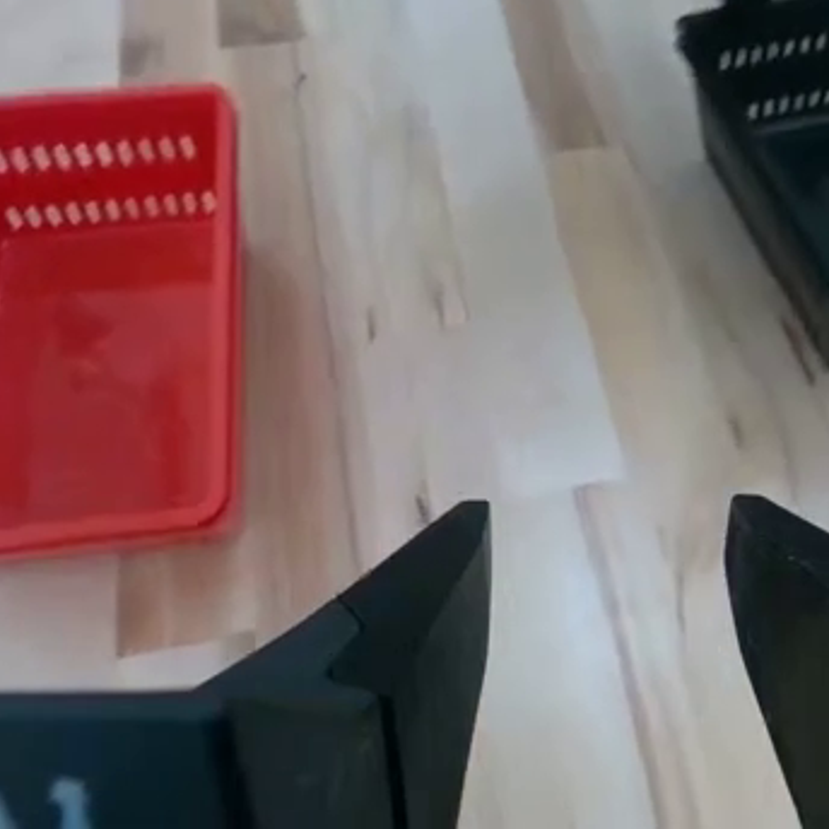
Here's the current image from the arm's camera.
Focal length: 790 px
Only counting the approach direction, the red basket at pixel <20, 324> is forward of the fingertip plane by 18 centimeters.
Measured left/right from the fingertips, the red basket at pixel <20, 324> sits 20 centimeters left.
